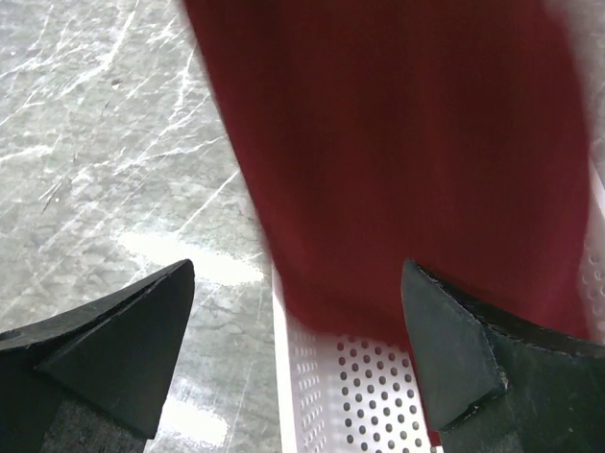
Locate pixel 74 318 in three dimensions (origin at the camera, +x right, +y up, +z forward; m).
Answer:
(-0.054, -0.022, 0.090)

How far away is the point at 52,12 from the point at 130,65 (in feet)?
0.575

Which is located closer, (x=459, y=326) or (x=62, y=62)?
(x=459, y=326)

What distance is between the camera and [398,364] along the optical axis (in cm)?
32.2

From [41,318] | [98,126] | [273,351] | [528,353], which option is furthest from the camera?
[98,126]

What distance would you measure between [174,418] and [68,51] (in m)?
0.483

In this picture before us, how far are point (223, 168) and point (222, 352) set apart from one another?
0.190 m

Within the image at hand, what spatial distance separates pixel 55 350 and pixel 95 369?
1.5 centimetres

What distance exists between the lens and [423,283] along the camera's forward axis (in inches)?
4.71

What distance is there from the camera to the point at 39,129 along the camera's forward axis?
0.462m

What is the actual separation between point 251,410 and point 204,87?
1.174 feet

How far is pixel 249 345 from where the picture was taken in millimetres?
343

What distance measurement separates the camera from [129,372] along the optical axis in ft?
0.321

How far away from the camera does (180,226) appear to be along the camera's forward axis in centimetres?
39.3

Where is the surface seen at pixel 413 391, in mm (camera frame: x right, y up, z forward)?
(93, -138, 314)

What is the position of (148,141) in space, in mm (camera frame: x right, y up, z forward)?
(-178, 98, 436)

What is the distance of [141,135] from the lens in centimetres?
44.0

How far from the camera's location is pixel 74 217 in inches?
16.22

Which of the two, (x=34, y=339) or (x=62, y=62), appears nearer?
(x=34, y=339)

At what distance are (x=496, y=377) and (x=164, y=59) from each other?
0.520 meters

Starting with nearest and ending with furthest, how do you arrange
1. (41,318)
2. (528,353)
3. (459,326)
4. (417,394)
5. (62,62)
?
(528,353)
(459,326)
(417,394)
(41,318)
(62,62)

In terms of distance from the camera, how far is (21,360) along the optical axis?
63mm

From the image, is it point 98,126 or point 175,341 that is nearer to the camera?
point 175,341
